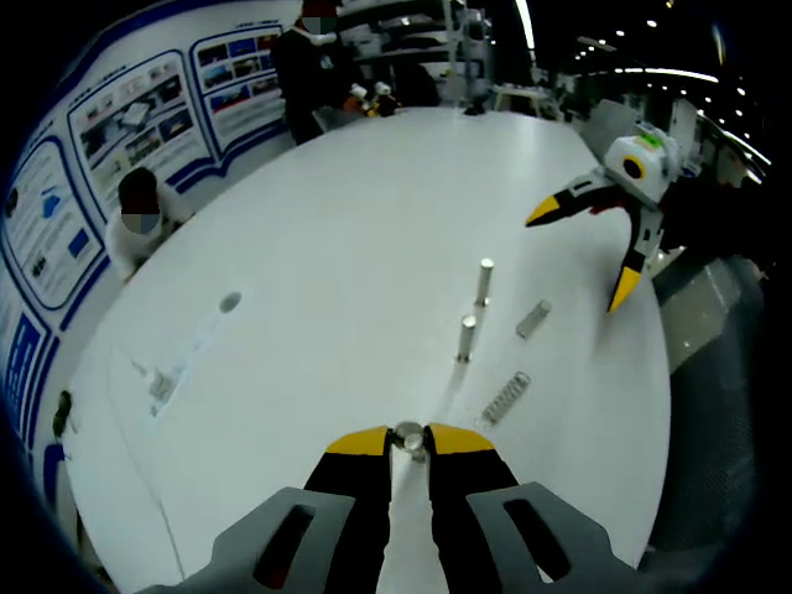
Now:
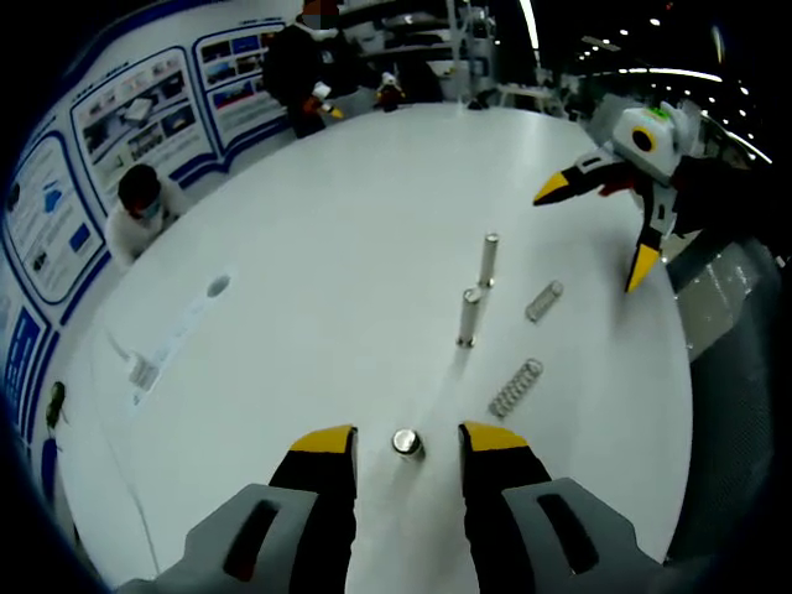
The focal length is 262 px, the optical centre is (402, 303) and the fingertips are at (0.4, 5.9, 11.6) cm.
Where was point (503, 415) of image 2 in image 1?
[495, 421]
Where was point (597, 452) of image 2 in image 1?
[578, 454]
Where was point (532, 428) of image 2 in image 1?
[520, 432]
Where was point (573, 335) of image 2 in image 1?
[559, 350]
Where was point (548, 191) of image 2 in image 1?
[540, 214]
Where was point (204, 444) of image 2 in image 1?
[227, 455]
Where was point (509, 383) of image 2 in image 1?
[500, 393]
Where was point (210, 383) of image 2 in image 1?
[231, 396]
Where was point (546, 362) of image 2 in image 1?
[533, 375]
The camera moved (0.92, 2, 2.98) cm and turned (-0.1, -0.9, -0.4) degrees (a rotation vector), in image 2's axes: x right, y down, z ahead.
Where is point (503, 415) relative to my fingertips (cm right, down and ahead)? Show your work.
Match in image 1: (495, 421)
Lens distortion: too large to triangulate
Depth by eye ≈ 16.4 cm
Right of the camera ≈ 7.1 cm
Down from the camera ≈ 7.9 cm
Offset = (right, down, depth) − fingertips = (7.1, 7.9, 16.4) − (0.4, 5.9, 11.6) = (6.7, 2.0, 4.8) cm
Is that point where the fingertips would close? no
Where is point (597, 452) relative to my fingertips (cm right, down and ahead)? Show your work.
Match in image 1: (578, 454)
Lens distortion: too large to triangulate
Depth by eye ≈ 13.3 cm
Right of the camera ≈ 14.8 cm
Down from the camera ≈ 11.3 cm
Offset = (right, down, depth) − fingertips = (14.8, 11.3, 13.3) − (0.4, 5.9, 11.6) = (14.4, 5.4, 1.7) cm
Is that point where the fingertips would close? no
